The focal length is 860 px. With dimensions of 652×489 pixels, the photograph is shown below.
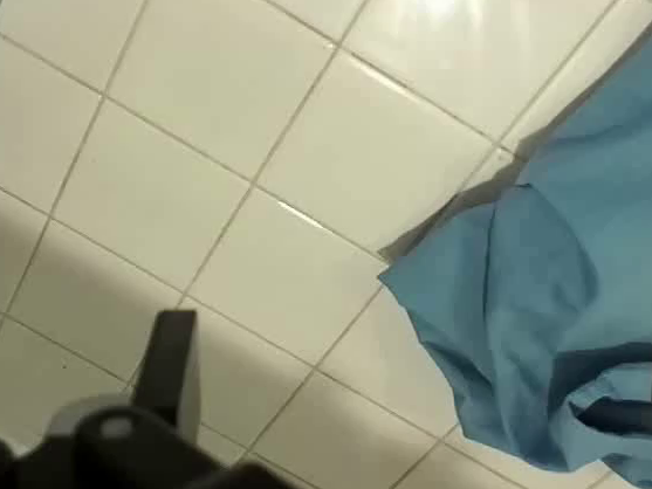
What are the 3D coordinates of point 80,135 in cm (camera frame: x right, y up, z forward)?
(-16.6, 7.4, 56.8)

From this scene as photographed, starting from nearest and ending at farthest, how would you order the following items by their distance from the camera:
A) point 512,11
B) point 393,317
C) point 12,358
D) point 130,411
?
point 130,411
point 512,11
point 393,317
point 12,358

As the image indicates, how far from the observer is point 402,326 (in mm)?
605

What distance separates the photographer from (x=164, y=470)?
10.5cm

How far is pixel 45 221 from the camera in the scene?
61.3cm

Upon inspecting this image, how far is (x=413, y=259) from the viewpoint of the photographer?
55.0 centimetres

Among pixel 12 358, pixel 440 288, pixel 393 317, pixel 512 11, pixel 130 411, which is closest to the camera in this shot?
pixel 130 411

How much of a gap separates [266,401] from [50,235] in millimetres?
208

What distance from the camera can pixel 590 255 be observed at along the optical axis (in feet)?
1.537

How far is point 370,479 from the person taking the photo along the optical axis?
2.275 ft

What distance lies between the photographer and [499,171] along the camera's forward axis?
1.733ft

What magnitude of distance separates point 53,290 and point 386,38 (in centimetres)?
32.7

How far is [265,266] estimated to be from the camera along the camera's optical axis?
1.964ft

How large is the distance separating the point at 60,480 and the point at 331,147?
44.2 centimetres

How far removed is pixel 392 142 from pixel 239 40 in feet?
0.367

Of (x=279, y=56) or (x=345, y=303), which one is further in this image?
(x=345, y=303)

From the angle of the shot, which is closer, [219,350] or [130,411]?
[130,411]

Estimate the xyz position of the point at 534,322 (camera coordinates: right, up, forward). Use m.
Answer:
(0.120, -0.045, 0.508)

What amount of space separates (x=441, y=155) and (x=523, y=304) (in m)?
0.103

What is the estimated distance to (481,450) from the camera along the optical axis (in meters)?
0.656

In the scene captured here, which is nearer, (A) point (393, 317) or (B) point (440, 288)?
(B) point (440, 288)

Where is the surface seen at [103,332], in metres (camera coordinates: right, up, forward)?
(-0.174, -0.069, 0.662)

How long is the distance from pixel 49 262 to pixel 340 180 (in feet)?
0.779
